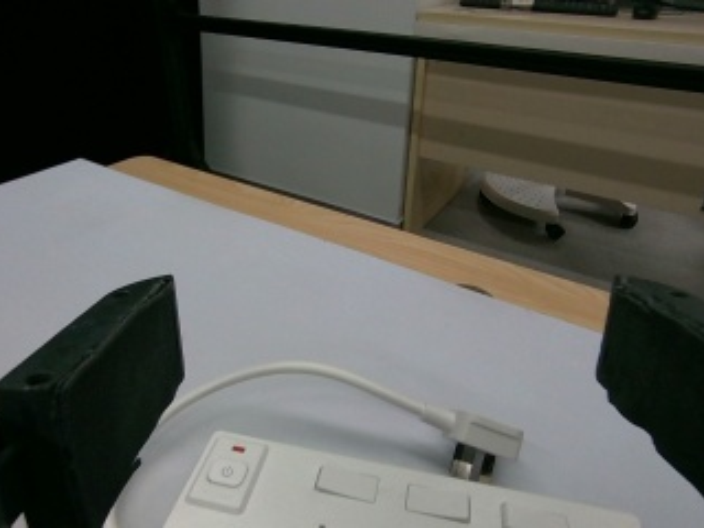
Query: Estimate how far the strip located at (377, 491) lies from the plug located at (482, 441) in the physical scene. Roughly is fine.
Result: 6 centimeters
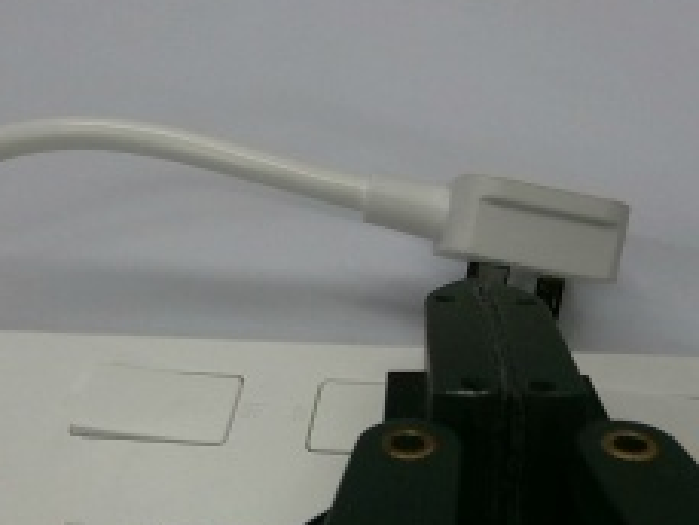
Query: Estimate how far the spot at pixel (499, 331) lies from the spot at pixel (434, 212) in the physical scene. Roughly is fine.
Result: 5 centimeters
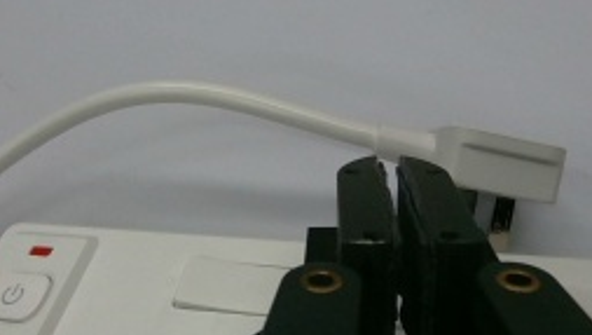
Query: Estimate how far the spot at pixel (33, 5) lies from the flat white plug located at (499, 165) in the physical scene. Roughly is fine.
Result: 29 centimeters
